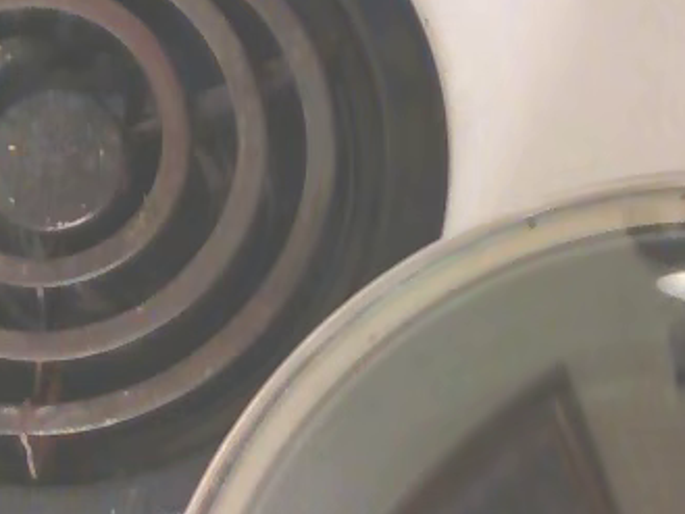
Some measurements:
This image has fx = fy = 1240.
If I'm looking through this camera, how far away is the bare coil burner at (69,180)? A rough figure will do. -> 33 centimeters.
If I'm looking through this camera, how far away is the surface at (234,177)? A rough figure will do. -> 32 centimeters.
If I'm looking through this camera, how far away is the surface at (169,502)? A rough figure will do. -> 31 centimeters.
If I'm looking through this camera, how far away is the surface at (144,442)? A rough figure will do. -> 32 centimeters.
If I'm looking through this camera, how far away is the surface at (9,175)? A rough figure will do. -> 33 centimeters.
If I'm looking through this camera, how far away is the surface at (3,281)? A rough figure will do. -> 33 centimeters.
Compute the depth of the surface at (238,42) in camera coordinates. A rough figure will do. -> 33 centimeters.
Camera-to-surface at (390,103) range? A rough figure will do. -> 32 centimeters.
